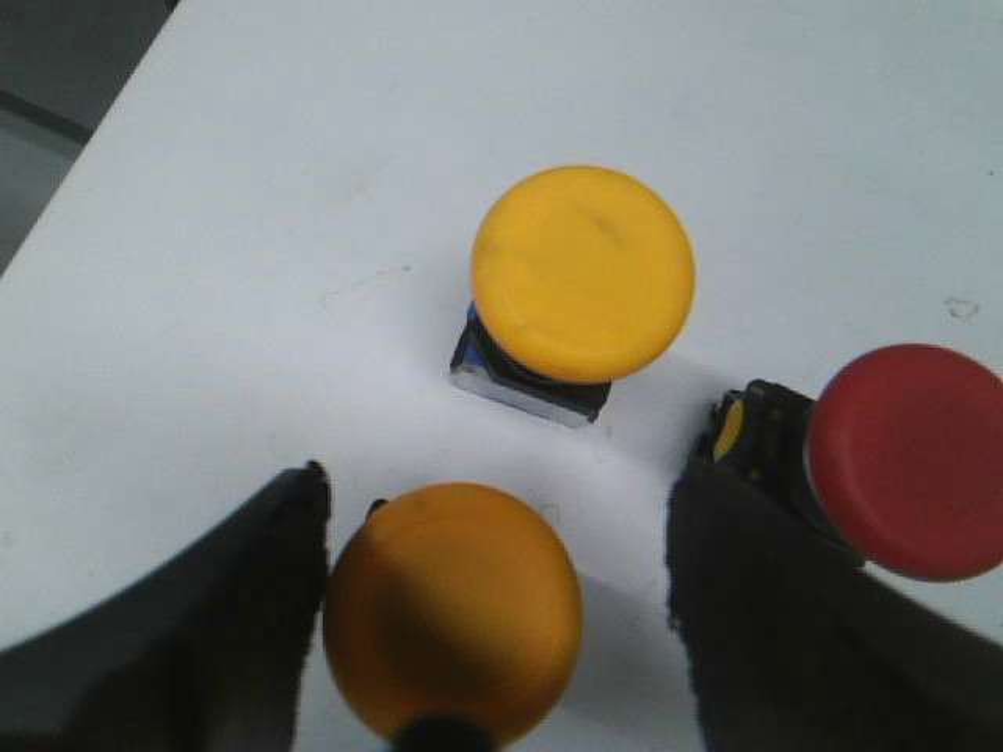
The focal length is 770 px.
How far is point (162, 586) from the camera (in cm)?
8.2
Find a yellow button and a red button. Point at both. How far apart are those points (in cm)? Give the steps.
Yellow button: at (456, 613), depth ~ 11.1 cm
Red button: at (909, 461), depth ~ 12.4 cm
Offset in the image plane ~ 7.5 cm
Depth offset = 12.4 - 11.1 = 1.3 cm
Total distance = sqrt(offset in the image plane**2 + depth offset**2) = sqrt(7.5**2 + 1.3**2) = 7.6 cm
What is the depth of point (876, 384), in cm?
12.7
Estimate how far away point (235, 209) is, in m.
0.204
